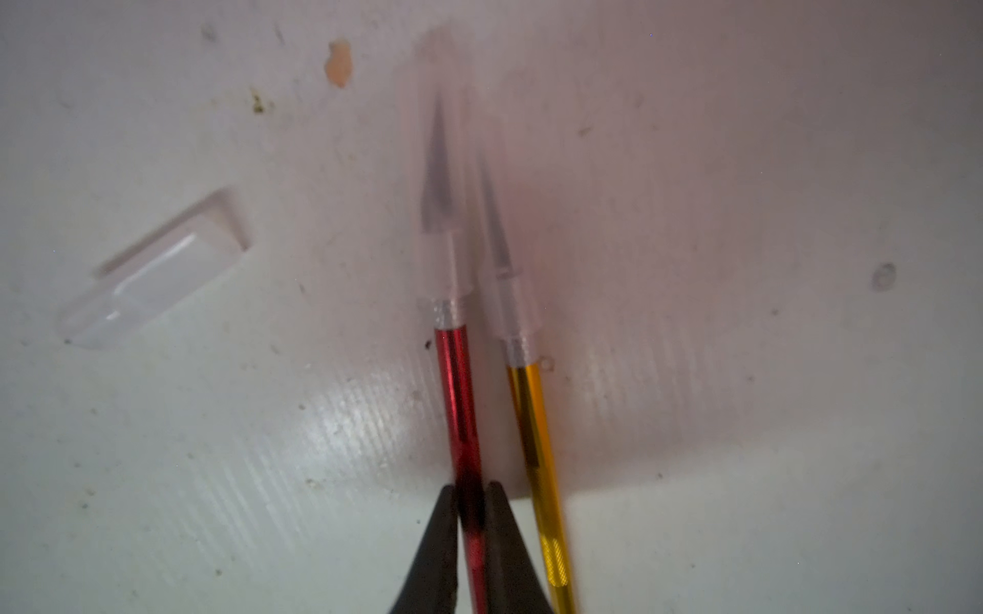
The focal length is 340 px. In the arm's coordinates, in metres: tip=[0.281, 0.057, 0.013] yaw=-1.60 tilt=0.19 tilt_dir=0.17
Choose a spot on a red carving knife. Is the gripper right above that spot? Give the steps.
Red carving knife: at (452, 384)
Where the gripper would land: (477, 502)
Offset right in the picture ≈ -0.006 m
Offset up in the picture ≈ 0.035 m
Picture right, in the arm's axes = (cos(yaw), sin(yaw)) = (cos(-1.60), sin(-1.60)) = (-0.029, -1.000)
Picture up, in the arm's axes = (-sin(yaw), cos(yaw)) = (1.000, -0.029)
Move = offset right × picture right + offset up × picture up = -0.006 × (-0.029, -1.000) + 0.035 × (1.000, -0.029) = (0.035, 0.005) m
Target = tip + move = (0.281, 0.057) + (0.035, 0.005) = (0.316, 0.062) m
Length of the move = √(0.035² + 0.005²) = 0.035 m
Lined up (within 0.02 m)? 0.035 ≥ 0.02, so no
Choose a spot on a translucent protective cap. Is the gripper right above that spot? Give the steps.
Translucent protective cap: at (439, 249)
Where the gripper would land: (477, 502)
Offset right in the picture ≈ -0.009 m
Offset up in the picture ≈ 0.065 m
Picture right, in the arm's axes = (cos(yaw), sin(yaw)) = (cos(-1.60), sin(-1.60)) = (-0.029, -1.000)
Picture up, in the arm's axes = (-sin(yaw), cos(yaw)) = (1.000, -0.029)
Move = offset right × picture right + offset up × picture up = -0.009 × (-0.029, -1.000) + 0.065 × (1.000, -0.029) = (0.065, 0.007) m
Target = tip + move = (0.281, 0.057) + (0.065, 0.007) = (0.346, 0.064) m
Length of the move = √(0.065² + 0.007²) = 0.065 m
Lined up (within 0.02 m)? 0.065 ≥ 0.02, so no
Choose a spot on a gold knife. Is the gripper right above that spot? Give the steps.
Gold knife: at (532, 425)
Where the gripper would land: (477, 502)
Offset right in the picture ≈ 0.013 m
Offset up in the picture ≈ 0.025 m
Picture right, in the arm's axes = (cos(yaw), sin(yaw)) = (cos(-1.60), sin(-1.60)) = (-0.029, -1.000)
Picture up, in the arm's axes = (-sin(yaw), cos(yaw)) = (1.000, -0.029)
Move = offset right × picture right + offset up × picture up = 0.013 × (-0.029, -1.000) + 0.025 × (1.000, -0.029) = (0.025, -0.014) m
Target = tip + move = (0.281, 0.057) + (0.025, -0.014) = (0.306, 0.043) m
Length of the move = √(0.025² + (-0.014)²) = 0.029 m
Lined up (within 0.02 m)? 0.029 ≥ 0.02, so no
